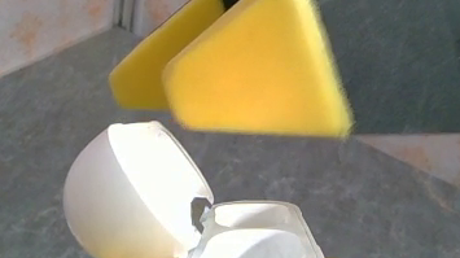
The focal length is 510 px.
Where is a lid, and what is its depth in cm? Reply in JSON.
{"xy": [134, 186], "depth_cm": 6.4}
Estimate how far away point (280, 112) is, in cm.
10.3
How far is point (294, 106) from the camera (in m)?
0.102
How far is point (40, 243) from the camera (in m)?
0.488
